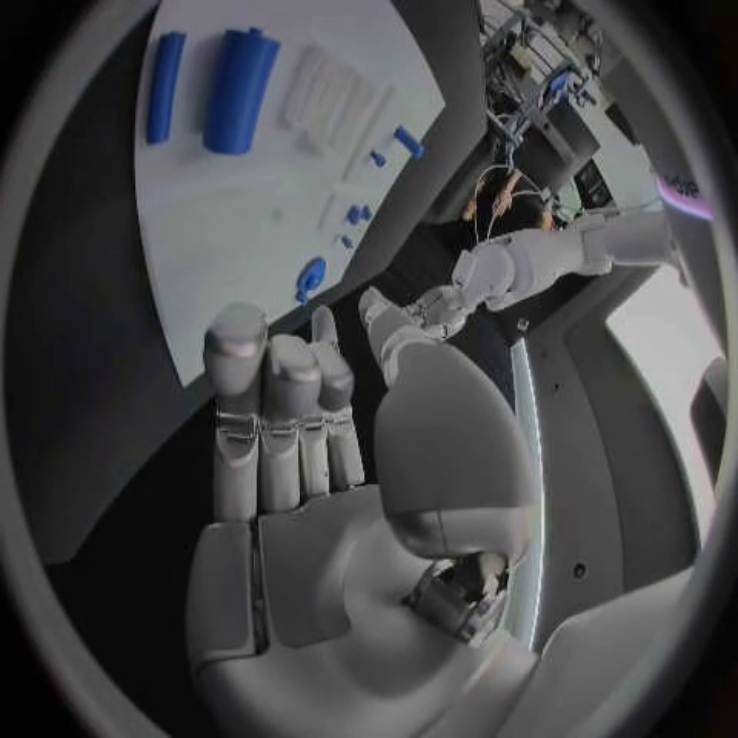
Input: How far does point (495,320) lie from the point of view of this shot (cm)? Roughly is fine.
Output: 260cm.
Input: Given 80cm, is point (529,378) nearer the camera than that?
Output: Nope.
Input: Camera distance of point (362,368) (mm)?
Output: 974mm.
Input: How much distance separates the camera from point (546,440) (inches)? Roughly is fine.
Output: 54in.
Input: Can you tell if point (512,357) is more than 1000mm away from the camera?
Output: Yep.
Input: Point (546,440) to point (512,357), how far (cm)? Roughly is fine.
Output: 142cm.
